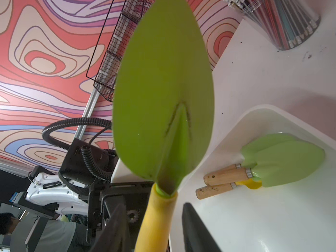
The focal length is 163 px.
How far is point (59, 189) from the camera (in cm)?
34.8
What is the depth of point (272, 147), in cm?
30.1
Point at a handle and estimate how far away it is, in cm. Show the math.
Position in the image: (154, 225)
Edge pixels: (142, 223), (170, 230)
Apparent span = √((170 − 142)² + (230 − 223)²) = 29 px
Physical span ≈ 1.7 cm
Distance from the camera = focal length × physical span ÷ apparent span = 163 × 1.7 ÷ 29 = 9.6 cm
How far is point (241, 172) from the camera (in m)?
0.32
